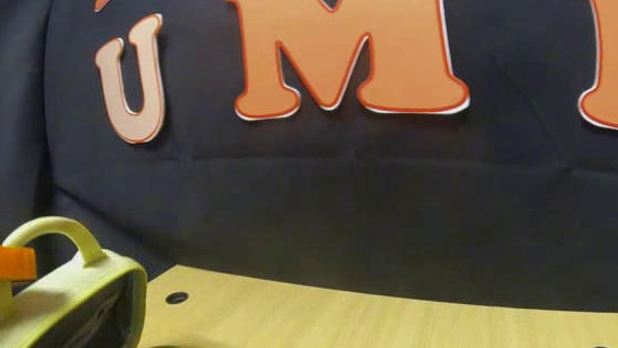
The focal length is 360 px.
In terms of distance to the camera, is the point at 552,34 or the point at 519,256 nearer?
the point at 552,34

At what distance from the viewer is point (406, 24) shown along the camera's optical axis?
0.44 metres

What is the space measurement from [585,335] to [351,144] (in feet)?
1.69

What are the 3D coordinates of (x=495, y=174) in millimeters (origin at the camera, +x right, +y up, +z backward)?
(256, 14, -462)

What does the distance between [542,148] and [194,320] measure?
0.65 meters

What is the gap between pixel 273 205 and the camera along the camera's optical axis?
2.052 ft

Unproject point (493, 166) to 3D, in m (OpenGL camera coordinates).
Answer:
(0.251, 0.025, -0.459)

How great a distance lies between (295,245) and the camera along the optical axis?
0.64 meters

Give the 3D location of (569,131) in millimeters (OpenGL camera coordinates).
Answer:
(340, 93, -400)

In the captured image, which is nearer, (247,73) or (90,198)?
(247,73)

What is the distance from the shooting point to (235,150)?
0.61 metres

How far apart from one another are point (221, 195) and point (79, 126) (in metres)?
0.46

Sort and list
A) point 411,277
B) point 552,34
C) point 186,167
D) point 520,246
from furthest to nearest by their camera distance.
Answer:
point 186,167 > point 411,277 > point 520,246 > point 552,34

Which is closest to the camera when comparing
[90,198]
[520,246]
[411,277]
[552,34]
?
[552,34]

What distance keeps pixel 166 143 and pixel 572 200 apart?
698mm

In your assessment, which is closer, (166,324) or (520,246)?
(520,246)

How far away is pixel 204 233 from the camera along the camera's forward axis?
0.72m

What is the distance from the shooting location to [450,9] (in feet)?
1.35

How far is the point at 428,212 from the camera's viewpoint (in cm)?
52.2

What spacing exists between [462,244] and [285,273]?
341 millimetres

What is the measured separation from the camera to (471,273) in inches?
20.76

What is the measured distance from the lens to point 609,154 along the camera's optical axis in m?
0.38

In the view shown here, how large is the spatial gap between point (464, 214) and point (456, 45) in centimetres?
27.6
